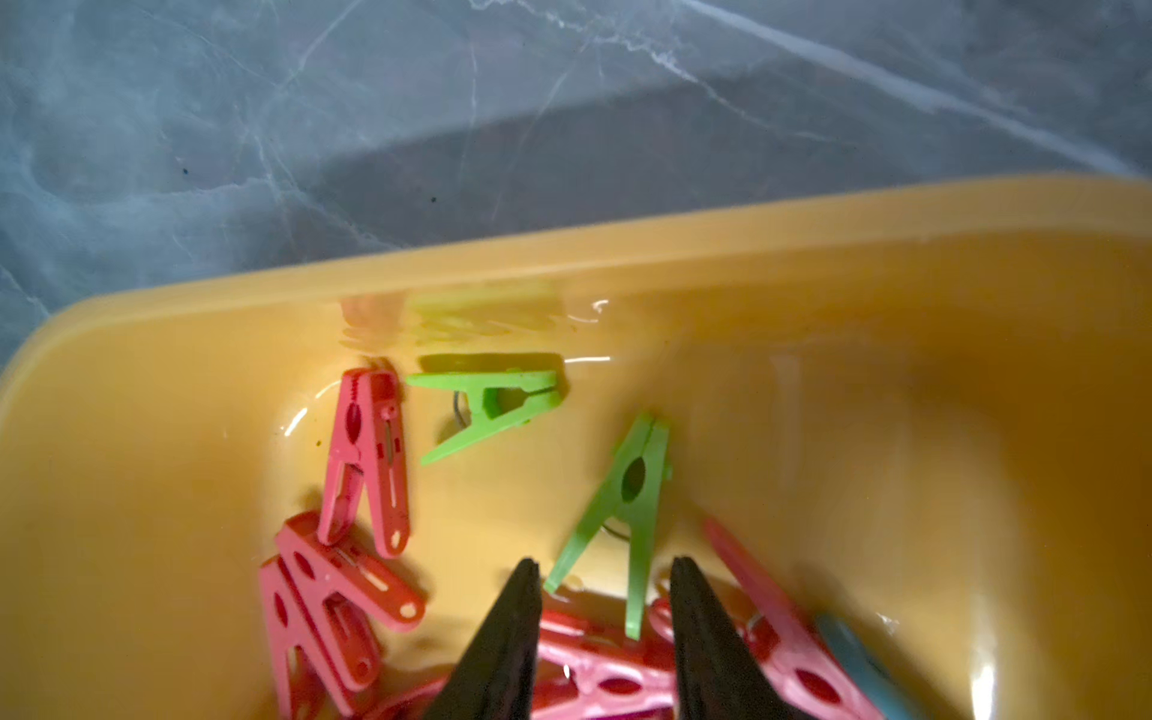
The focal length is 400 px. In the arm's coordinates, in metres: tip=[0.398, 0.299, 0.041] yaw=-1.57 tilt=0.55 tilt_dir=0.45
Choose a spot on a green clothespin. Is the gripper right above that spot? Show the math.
Green clothespin: at (630, 501)
Where the gripper would land: (613, 538)
Error right in the picture ≈ 0.005 m
Error up in the picture ≈ 0.011 m
Picture right, in the arm's axes = (cos(yaw), sin(yaw)) = (cos(-1.57), sin(-1.57)) = (0.001, -1.000)
Picture up, in the arm's axes = (-sin(yaw), cos(yaw)) = (1.000, 0.001)
Move = error right × picture right + error up × picture up = 0.005 × (0.001, -1.000) + 0.011 × (1.000, 0.001) = (0.011, -0.005) m
Goal = tip + move = (0.398, 0.299) + (0.011, -0.005) = (0.409, 0.294) m
Length of the move = √(0.011² + (-0.005)²) = 0.012 m
Lined up (within 0.02 m)? 0.012 < 0.02, so yes
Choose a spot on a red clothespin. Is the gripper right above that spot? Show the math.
Red clothespin: at (366, 453)
Where the gripper would land: (613, 538)
Error right in the picture ≈ -0.077 m
Error up in the picture ≈ 0.020 m
Picture right, in the arm's axes = (cos(yaw), sin(yaw)) = (cos(-1.57), sin(-1.57)) = (0.001, -1.000)
Picture up, in the arm's axes = (-sin(yaw), cos(yaw)) = (1.000, 0.001)
Move = error right × picture right + error up × picture up = -0.077 × (0.001, -1.000) + 0.020 × (1.000, 0.001) = (0.020, 0.077) m
Goal = tip + move = (0.398, 0.299) + (0.020, 0.077) = (0.418, 0.376) m
Length of the move = √(0.020² + 0.077²) = 0.080 m
Lined up (within 0.02 m)? 0.080 ≥ 0.02, so no
